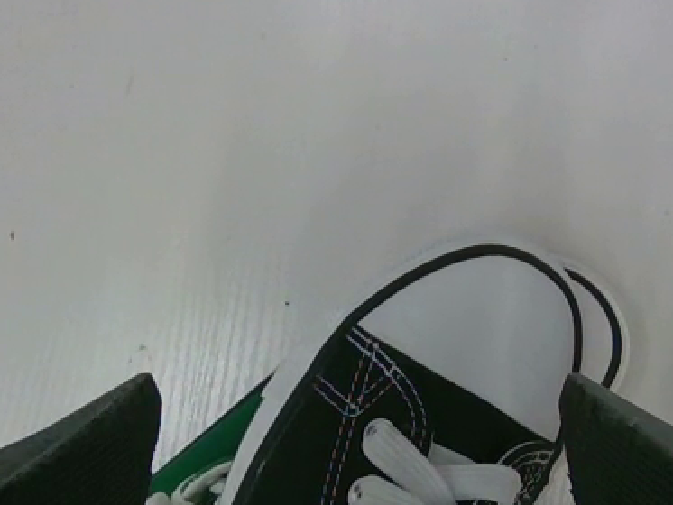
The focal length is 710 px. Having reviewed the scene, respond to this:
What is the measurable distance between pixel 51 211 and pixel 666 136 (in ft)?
0.897

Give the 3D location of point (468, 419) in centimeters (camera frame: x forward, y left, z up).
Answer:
(19.7, -3.7, -4.7)

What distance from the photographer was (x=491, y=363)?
0.671ft

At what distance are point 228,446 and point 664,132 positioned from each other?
217 millimetres

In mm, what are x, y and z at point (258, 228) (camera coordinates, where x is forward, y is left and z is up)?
(313, 34, 10)

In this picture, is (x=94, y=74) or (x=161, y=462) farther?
(x=94, y=74)

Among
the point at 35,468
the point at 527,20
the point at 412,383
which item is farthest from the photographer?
the point at 527,20

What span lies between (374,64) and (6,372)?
0.708 feet

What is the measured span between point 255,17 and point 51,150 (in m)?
0.113

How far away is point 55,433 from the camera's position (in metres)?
0.111

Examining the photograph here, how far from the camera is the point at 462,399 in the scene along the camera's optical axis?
198 mm

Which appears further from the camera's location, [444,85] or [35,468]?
[444,85]

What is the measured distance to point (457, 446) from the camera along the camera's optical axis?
0.193 metres

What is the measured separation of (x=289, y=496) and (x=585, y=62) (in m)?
0.219

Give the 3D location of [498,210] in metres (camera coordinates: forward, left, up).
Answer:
(0.297, -0.069, 0.018)

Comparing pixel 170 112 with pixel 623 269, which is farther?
pixel 170 112

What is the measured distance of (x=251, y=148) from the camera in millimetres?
320

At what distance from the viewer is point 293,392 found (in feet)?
0.700

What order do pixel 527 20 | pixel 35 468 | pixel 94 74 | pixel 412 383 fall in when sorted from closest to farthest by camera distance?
pixel 35 468 → pixel 412 383 → pixel 527 20 → pixel 94 74

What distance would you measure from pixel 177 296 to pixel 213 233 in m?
0.032

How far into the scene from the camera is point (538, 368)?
8.11 inches

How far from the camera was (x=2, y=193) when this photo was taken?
0.337m

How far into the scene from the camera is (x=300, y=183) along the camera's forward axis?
0.314 meters
